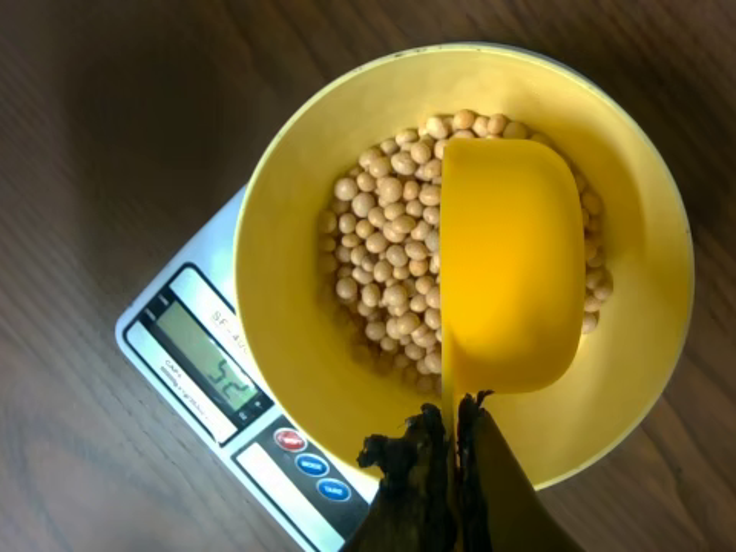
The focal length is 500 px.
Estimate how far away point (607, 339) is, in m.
0.153
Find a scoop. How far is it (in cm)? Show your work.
Location: (511, 213)
Edges: (512, 140), (512, 391)
Apparent span = 391 - 140 = 251 px
True span ~ 5.8 cm
Distance from the camera = focal length * true span / apparent span = 500 * 5.8 / 251 = 11.6 cm
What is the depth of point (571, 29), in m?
0.191
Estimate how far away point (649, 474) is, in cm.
21.9
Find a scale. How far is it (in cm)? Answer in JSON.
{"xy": [177, 330], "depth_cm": 21.1}
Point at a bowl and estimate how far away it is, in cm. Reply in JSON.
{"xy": [569, 420], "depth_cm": 14.5}
